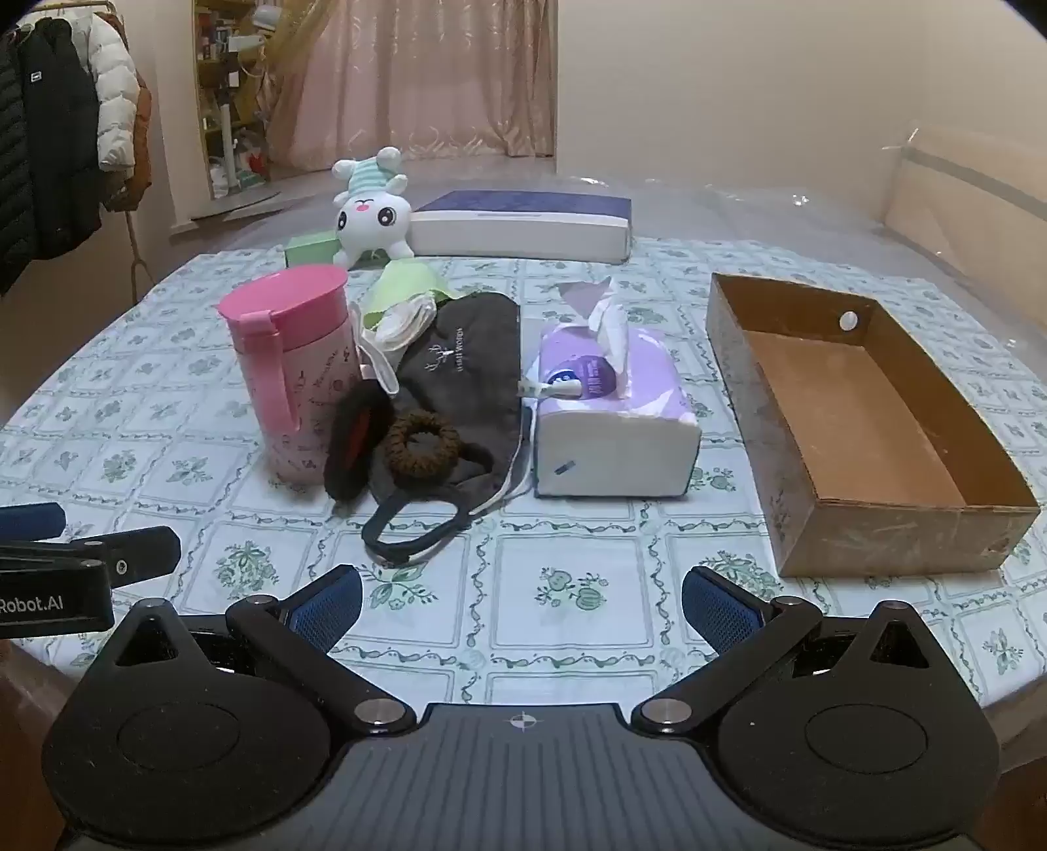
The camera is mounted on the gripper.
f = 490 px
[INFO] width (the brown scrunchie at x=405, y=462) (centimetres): 5
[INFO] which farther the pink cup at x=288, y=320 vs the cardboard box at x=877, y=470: cardboard box
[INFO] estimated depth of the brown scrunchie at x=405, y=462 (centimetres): 30
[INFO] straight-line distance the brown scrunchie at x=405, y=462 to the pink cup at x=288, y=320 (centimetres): 11
